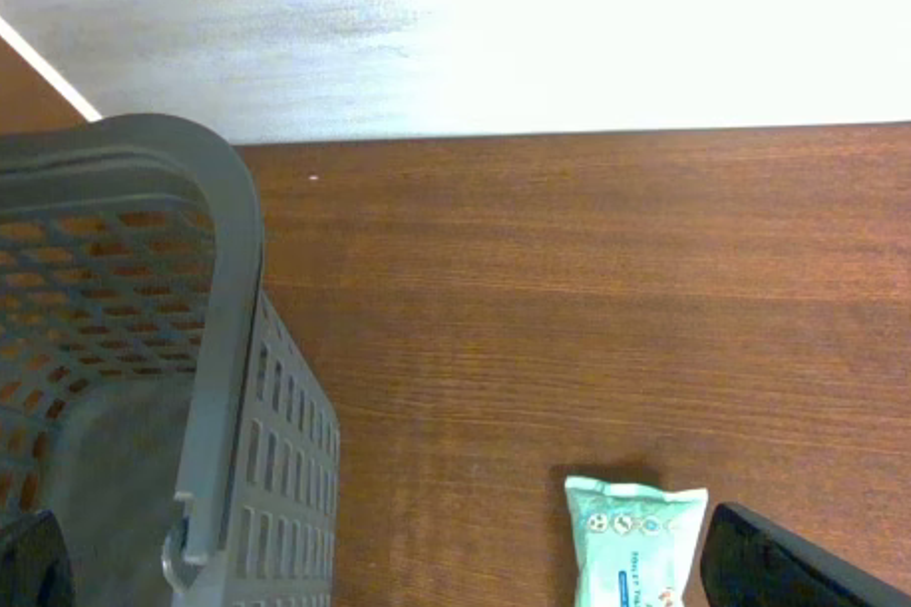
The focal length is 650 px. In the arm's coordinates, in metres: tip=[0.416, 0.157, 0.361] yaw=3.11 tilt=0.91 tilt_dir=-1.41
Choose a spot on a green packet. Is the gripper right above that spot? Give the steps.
Green packet: at (637, 522)
Going straight down, the gripper lands at: (519, 596)
Gap right in the picture: about 0.077 m
Gap up in the picture: about 0.041 m
Picture right, in the arm's axes = (cos(yaw), sin(yaw)) = (cos(3.11), sin(3.11)) = (-1.000, 0.032)
Picture up, in the arm's axes = (-sin(yaw), cos(yaw)) = (-0.032, -1.000)
Move = gap right * picture right + gap up * picture up = 0.077 * (-1.000, 0.032) + 0.041 * (-0.032, -1.000) = (-0.078, -0.039) m
Goal = tip + move = (0.416, 0.157) + (-0.078, -0.039) = (0.338, 0.118) m
Distance to move = sqrt((-0.078)^2 + (-0.039)^2) = 0.087 m
Lined up (within 0.02 m)? 0.087 >= 0.02, so no
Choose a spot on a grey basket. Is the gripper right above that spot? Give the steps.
Grey basket: at (26, 355)
Going straight down, the gripper lands at: (519, 596)
Gap right in the picture: about -0.331 m
Gap up in the picture: about 0.154 m
Picture right, in the arm's axes = (cos(yaw), sin(yaw)) = (cos(3.11), sin(3.11)) = (-1.000, 0.032)
Picture up, in the arm's axes = (-sin(yaw), cos(yaw)) = (-0.032, -1.000)
Move = gap right * picture right + gap up * picture up = -0.331 * (-1.000, 0.032) + 0.154 * (-0.032, -1.000) = (0.326, -0.165) m
Goal = tip + move = (0.416, 0.157) + (0.326, -0.165) = (0.742, -0.008) m
Distance to move = sqrt(0.326^2 + (-0.165)^2) = 0.365 m
Lined up (within 0.02 m)? 0.365 >= 0.02, so no
